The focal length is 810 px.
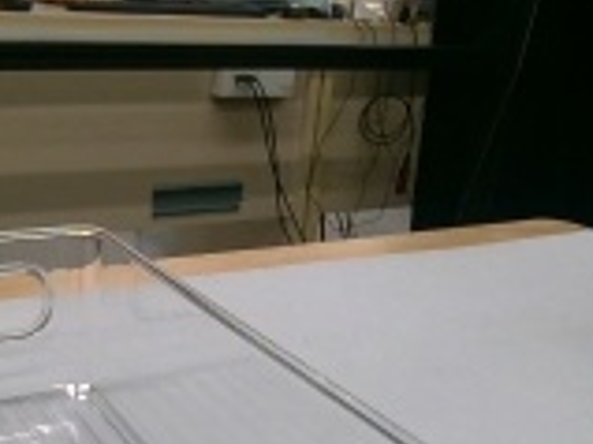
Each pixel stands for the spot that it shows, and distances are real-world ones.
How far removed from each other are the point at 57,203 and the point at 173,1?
602 millimetres

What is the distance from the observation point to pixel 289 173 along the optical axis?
1816 millimetres

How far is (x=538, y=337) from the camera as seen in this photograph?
1.549 ft

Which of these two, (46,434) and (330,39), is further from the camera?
(330,39)

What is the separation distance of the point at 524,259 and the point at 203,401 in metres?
0.394

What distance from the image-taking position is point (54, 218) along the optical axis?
1.548 metres

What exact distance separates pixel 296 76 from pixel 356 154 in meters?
0.247

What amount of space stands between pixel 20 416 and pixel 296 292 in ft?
0.733

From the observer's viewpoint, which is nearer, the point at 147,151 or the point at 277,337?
the point at 277,337

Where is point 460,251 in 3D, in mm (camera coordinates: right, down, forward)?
(114, 23, 620)

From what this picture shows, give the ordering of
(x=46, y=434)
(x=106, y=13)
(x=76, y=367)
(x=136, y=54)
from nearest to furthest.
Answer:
(x=46, y=434)
(x=76, y=367)
(x=136, y=54)
(x=106, y=13)

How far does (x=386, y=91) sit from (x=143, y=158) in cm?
58.8

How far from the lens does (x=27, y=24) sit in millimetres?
1410

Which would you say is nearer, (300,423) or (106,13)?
(300,423)

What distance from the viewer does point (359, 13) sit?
1.927 m

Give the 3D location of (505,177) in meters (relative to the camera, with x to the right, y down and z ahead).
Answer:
(0.394, -0.082, 1.710)

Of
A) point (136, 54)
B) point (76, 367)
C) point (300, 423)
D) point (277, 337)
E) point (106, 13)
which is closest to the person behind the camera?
point (300, 423)

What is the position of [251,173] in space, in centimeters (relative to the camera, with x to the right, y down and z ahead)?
(-10.1, -10.3, 176.8)

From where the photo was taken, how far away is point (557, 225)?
0.803m

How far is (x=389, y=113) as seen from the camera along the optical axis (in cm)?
192.4

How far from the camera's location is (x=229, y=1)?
6.216ft

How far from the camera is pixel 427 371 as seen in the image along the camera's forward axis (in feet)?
1.350

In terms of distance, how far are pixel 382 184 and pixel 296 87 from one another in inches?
13.48
